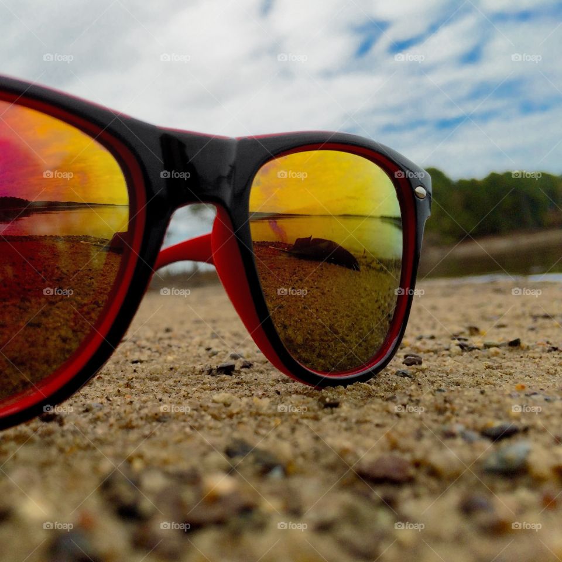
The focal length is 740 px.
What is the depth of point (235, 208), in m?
0.128
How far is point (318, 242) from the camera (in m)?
0.141
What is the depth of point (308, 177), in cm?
13.9
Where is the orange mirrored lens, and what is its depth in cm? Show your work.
Position in the image: (326, 255)
Edges: (316, 151), (341, 371)
Apparent span = √((341 - 316)² + (371 - 151)²) = 221 px
Actual span ≈ 4.2 cm
Depth = focal length × actual span / apparent span = 740 × 4.2 / 221 = 14.1 cm
